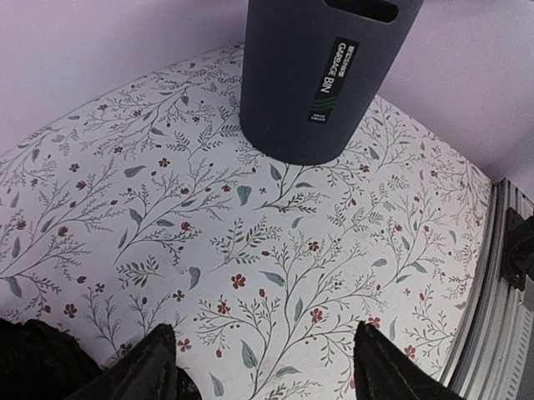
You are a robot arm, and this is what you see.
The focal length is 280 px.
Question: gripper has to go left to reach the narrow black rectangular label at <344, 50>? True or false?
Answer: False

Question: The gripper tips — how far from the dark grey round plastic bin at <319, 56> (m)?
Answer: Around 0.27 m

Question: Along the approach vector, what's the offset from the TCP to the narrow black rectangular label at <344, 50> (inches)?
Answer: Around 9 in

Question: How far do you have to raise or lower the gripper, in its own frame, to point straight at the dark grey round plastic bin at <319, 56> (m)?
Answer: 0.10 m up

